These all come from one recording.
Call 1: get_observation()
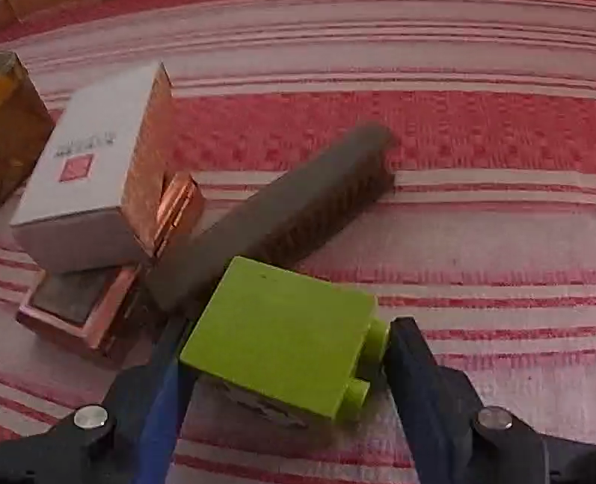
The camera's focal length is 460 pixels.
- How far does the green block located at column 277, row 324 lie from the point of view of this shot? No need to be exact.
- Estimated at 10 centimetres.
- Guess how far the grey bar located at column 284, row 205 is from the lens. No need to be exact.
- Roughly 13 centimetres from the viewpoint.
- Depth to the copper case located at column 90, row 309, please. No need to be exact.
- It's roughly 13 centimetres from the lens.
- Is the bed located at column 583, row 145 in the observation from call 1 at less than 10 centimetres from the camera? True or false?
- False.
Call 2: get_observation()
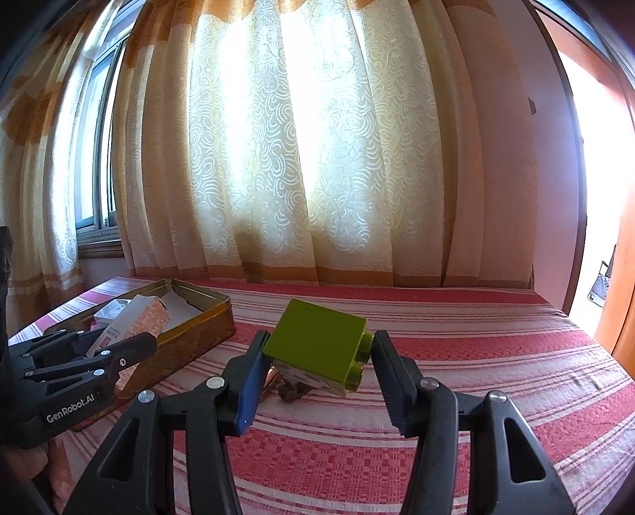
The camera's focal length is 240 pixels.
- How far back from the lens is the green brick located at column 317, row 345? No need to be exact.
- It's about 10 centimetres away.
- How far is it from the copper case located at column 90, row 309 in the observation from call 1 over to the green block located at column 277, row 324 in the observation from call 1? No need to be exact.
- Somewhere around 6 centimetres.
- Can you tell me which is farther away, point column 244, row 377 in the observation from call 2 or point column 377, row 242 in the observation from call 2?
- Point column 377, row 242 in the observation from call 2, by depth.
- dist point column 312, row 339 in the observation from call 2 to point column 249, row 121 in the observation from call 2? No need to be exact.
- Around 47 centimetres.
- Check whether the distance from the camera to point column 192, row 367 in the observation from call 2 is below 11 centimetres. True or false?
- False.
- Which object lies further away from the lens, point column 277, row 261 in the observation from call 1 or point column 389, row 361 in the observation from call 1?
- My answer is point column 277, row 261 in the observation from call 1.
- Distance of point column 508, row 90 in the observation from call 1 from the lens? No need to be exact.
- Somewhere near 19 centimetres.
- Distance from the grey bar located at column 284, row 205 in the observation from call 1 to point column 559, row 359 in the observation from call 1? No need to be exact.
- 9 centimetres or so.
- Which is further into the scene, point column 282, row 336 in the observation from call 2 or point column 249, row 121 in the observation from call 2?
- Point column 249, row 121 in the observation from call 2 is further.
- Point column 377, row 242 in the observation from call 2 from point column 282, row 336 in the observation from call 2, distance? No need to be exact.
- I get 37 centimetres.
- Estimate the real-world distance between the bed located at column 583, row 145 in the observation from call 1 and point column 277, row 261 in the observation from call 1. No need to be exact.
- Straight line: 13 centimetres.
